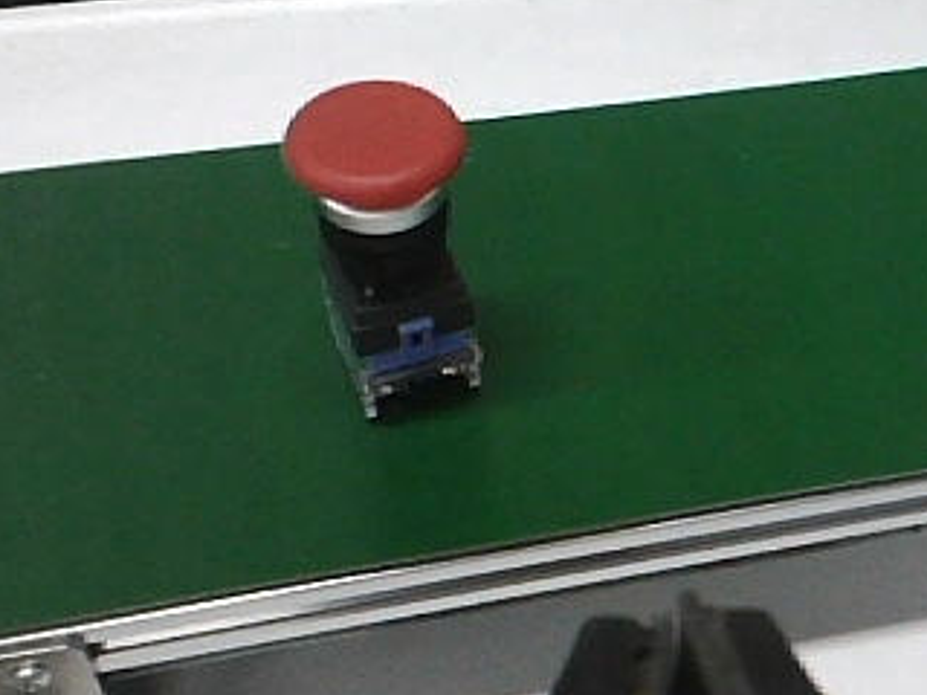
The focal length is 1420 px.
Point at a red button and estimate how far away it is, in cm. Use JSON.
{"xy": [380, 143], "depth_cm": 29.5}
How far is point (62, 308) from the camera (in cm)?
36.6
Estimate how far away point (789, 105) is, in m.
0.429
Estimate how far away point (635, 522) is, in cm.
33.1
